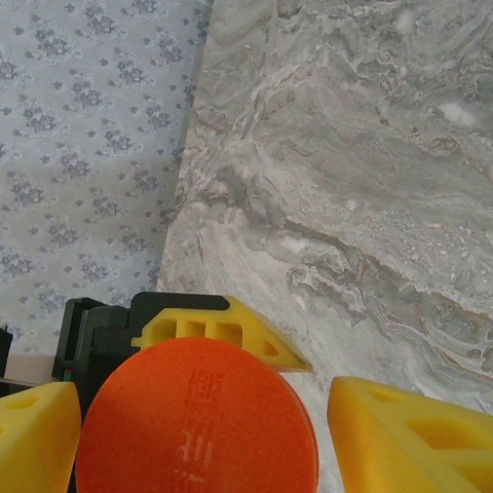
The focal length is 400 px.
> Please say distance from gripper finger tip until the cap near (196,437).
14 millimetres.
